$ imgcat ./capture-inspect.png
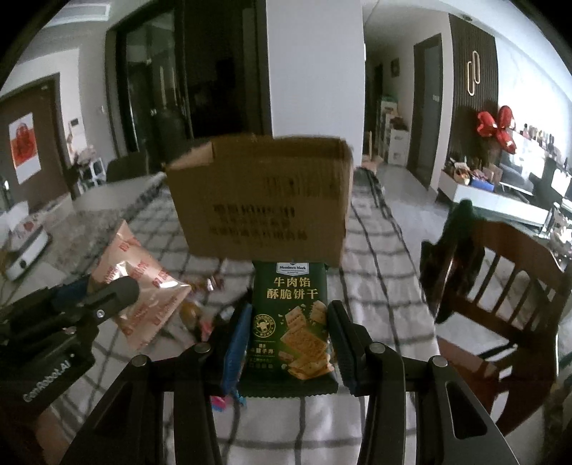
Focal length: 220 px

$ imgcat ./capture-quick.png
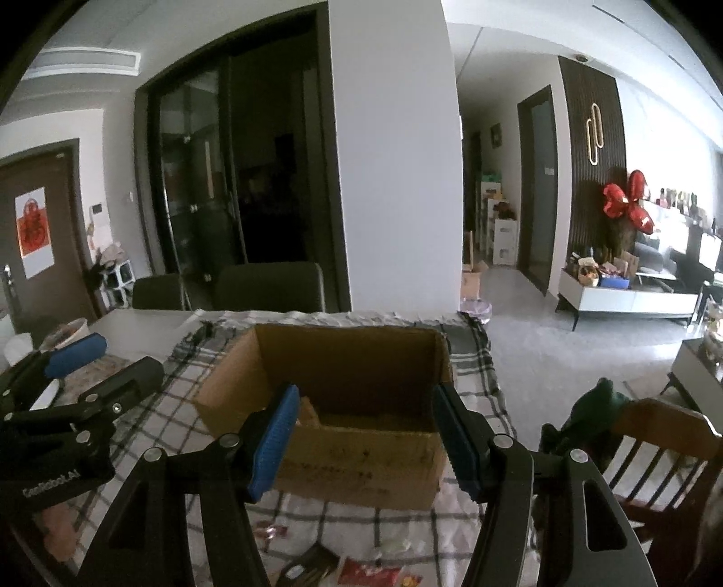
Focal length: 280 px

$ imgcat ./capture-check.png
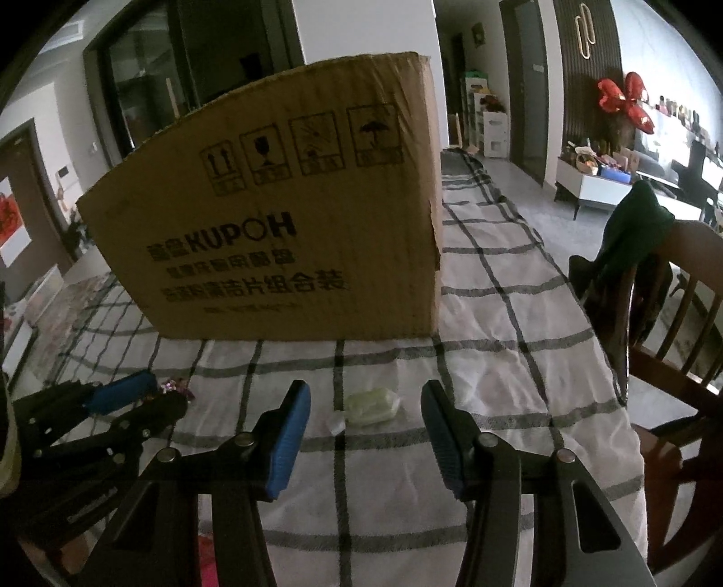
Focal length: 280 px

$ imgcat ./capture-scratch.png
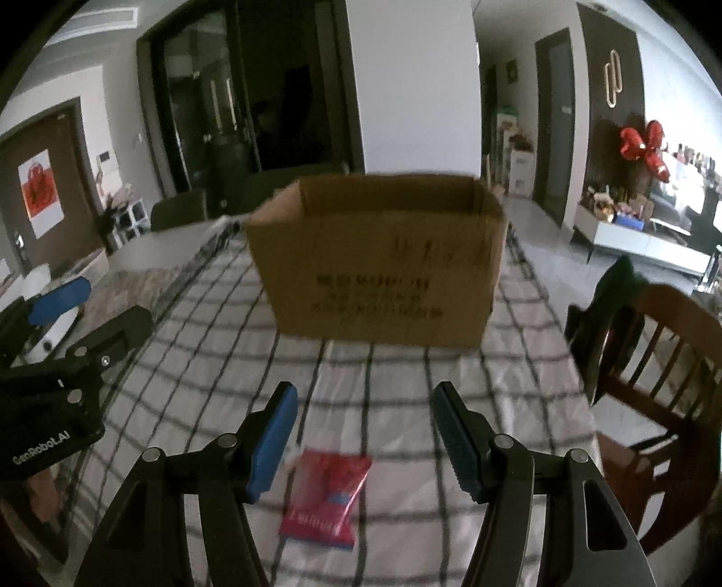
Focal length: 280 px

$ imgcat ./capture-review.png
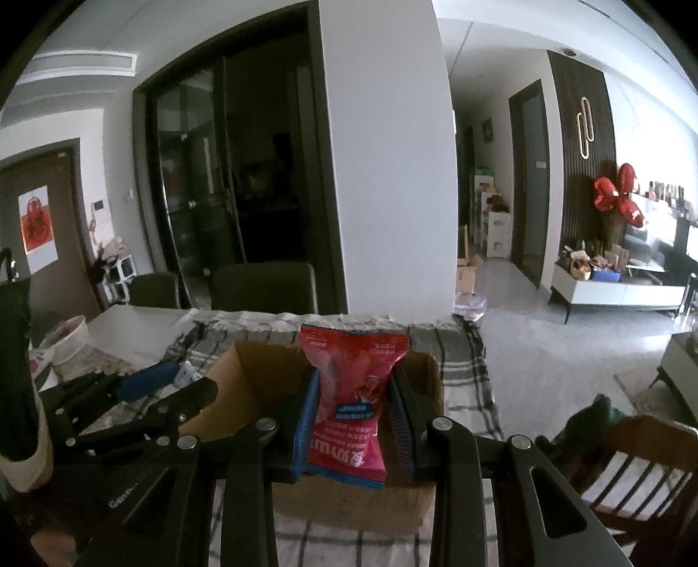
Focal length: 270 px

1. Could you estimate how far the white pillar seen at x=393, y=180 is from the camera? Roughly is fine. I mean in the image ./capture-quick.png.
122 centimeters
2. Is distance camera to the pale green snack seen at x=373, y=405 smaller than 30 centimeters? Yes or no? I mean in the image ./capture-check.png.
yes
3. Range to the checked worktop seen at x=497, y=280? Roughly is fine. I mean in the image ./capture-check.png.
19 centimeters
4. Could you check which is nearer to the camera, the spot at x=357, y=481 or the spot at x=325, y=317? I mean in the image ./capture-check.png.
the spot at x=357, y=481
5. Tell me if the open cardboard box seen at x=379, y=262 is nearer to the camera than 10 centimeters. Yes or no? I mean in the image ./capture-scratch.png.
no
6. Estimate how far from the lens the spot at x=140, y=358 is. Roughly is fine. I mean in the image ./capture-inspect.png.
6 centimeters
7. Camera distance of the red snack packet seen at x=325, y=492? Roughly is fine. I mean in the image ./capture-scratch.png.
16 centimeters
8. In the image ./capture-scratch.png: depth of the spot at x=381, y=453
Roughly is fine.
21 centimeters
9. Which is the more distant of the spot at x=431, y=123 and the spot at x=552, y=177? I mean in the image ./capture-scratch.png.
the spot at x=552, y=177
